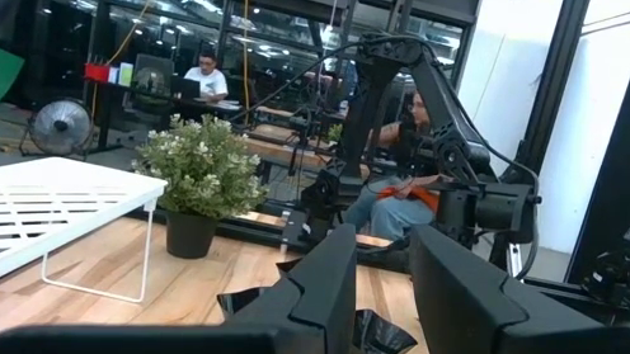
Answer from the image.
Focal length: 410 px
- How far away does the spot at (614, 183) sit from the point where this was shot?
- About 234.2 cm.
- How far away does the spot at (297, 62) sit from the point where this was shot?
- About 392.0 cm.
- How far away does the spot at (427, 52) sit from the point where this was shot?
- About 62.9 cm.
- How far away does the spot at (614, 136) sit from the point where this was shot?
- About 243.4 cm.
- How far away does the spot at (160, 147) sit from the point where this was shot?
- About 60.1 cm.
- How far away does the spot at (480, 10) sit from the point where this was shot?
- About 365.4 cm.
